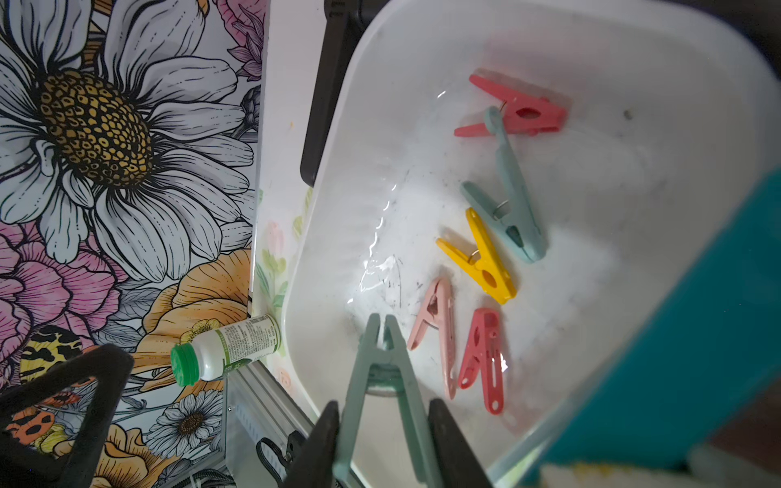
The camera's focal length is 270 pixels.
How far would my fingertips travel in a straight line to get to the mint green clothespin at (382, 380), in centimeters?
1.0 centimeters.
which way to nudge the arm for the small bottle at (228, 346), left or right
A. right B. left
B
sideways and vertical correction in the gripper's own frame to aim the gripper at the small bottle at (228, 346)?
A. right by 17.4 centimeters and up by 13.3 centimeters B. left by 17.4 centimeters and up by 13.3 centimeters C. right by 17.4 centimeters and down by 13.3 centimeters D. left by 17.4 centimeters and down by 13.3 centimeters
D
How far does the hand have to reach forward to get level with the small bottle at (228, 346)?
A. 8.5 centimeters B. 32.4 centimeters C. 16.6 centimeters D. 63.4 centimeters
C
